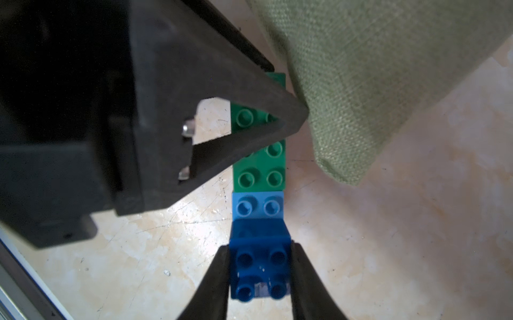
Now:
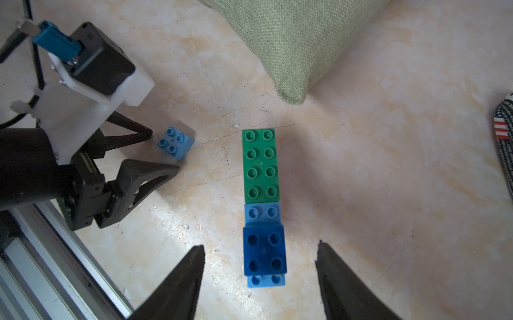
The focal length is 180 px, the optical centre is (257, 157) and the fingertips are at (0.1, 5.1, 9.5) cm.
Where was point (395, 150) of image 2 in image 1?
[444, 214]
